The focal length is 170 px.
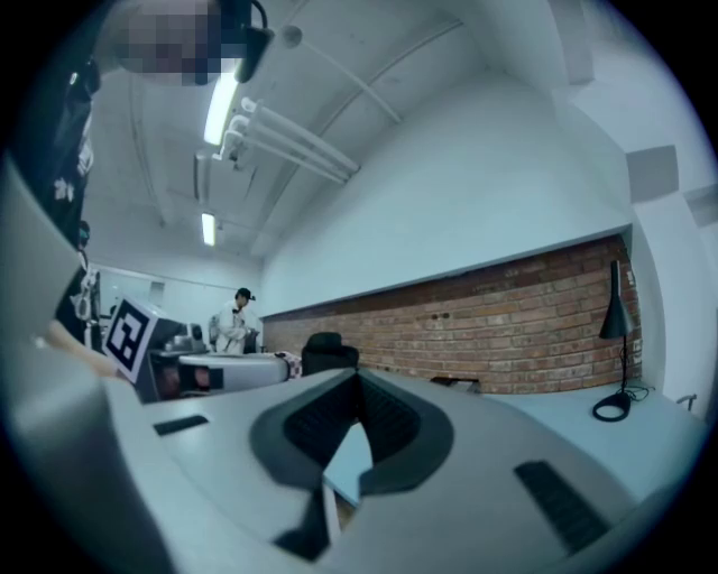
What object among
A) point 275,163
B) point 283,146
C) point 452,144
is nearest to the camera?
point 452,144

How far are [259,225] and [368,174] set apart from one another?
2528 millimetres

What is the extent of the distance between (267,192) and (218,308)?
2.695m

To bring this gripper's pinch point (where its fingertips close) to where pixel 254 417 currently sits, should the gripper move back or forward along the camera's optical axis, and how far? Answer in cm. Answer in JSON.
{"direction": "back", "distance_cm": 6.0}

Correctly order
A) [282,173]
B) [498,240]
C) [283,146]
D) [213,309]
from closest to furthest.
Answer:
1. [498,240]
2. [283,146]
3. [282,173]
4. [213,309]

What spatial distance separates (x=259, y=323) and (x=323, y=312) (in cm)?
268.6

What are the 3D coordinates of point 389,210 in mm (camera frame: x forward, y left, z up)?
(1175, -227, 561)

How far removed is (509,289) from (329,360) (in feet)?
4.114

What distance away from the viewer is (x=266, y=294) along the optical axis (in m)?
3.284

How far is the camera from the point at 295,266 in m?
2.283

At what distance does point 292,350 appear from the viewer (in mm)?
2275

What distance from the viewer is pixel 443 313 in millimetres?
915

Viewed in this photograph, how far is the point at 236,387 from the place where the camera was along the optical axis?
11.9cm

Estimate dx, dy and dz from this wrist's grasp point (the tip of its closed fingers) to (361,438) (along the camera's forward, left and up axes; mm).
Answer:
(336, -15, -463)

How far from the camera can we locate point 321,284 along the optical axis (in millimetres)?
1688

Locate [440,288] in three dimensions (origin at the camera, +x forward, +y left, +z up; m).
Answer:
(0.957, -0.492, -0.021)

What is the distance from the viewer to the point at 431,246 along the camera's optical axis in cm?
90.2

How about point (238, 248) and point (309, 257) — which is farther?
point (238, 248)

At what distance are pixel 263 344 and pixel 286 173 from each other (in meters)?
3.473

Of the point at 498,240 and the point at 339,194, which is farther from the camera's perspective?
the point at 339,194

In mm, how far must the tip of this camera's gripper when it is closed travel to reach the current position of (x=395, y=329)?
1091

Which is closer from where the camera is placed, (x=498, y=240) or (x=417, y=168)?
(x=498, y=240)

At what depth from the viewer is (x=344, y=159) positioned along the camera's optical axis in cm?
148.7

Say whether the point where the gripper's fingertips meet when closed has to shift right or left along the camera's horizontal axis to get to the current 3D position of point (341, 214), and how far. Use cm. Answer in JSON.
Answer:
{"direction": "left", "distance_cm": 17.8}

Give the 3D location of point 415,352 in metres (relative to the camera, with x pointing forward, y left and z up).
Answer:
(0.993, -0.358, -0.431)

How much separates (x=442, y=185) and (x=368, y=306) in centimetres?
102.8

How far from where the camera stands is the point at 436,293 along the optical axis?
3.173 feet
